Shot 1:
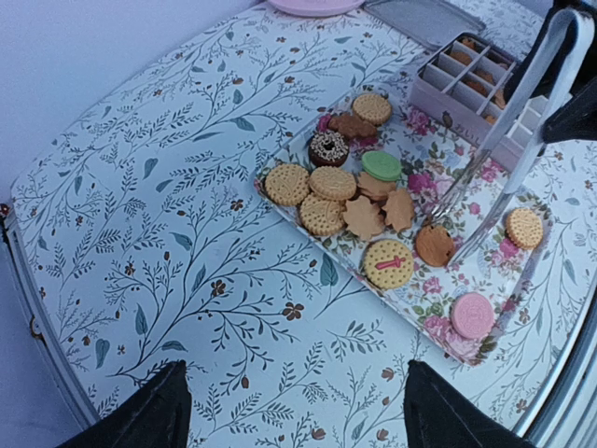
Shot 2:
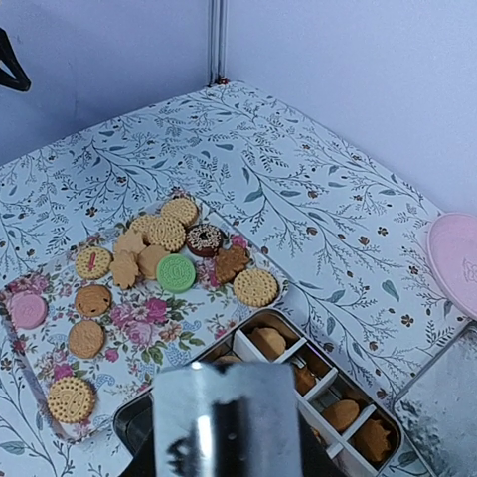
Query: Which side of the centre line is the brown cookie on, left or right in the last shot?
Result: Left
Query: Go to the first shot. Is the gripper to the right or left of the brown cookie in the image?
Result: Left
